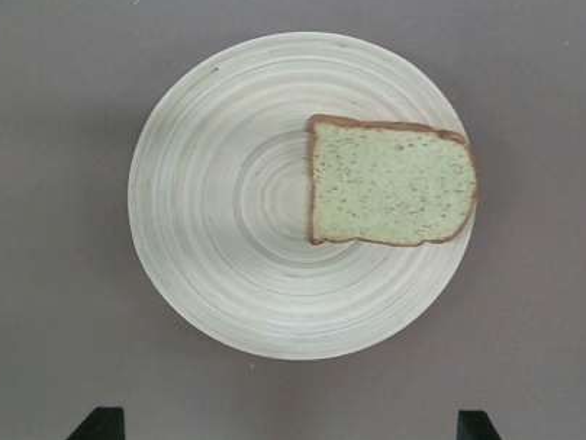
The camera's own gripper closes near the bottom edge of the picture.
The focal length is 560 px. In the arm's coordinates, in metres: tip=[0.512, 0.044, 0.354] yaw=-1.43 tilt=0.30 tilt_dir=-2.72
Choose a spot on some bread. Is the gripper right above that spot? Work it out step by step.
Bread: pixel (390, 182)
Spot straight below the gripper: (281, 133)
Gap right in the image ≈ 0.091 m
Gap up in the image ≈ -0.038 m
Image right, in the arm's axes = (cos(yaw), sin(yaw)) = (cos(-1.43), sin(-1.43)) = (0.140, -0.990)
Image up, in the arm's axes = (-sin(yaw), cos(yaw)) = (0.990, 0.140)
Move = gap right × image right + gap up × image up = 0.091 × (0.140, -0.990) + (-0.038) × (0.990, 0.140) = (-0.025, -0.095) m
Goal = tip + move = (0.512, 0.044) + (-0.025, -0.095) = (0.487, -0.051) m
Distance to move = √((-0.025)² + (-0.095)²) = 0.098 m
Lined up (within 0.02 m)? 0.098 ≥ 0.02, so no
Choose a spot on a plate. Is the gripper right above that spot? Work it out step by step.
Plate: pixel (224, 217)
Spot straight below the gripper: (281, 133)
Gap right in the image ≈ -0.056 m
Gap up in the image ≈ -0.073 m
Image right, in the arm's axes = (cos(yaw), sin(yaw)) = (cos(-1.43), sin(-1.43)) = (0.140, -0.990)
Image up, in the arm's axes = (-sin(yaw), cos(yaw)) = (0.990, 0.140)
Move = gap right × image right + gap up × image up = -0.056 × (0.140, -0.990) + (-0.073) × (0.990, 0.140) = (-0.080, 0.045) m
Goal = tip + move = (0.512, 0.044) + (-0.080, 0.045) = (0.432, 0.089) m
Distance to move = √((-0.080)² + 0.045²) = 0.092 m
Lined up (within 0.02 m)? 0.092 ≥ 0.02, so no
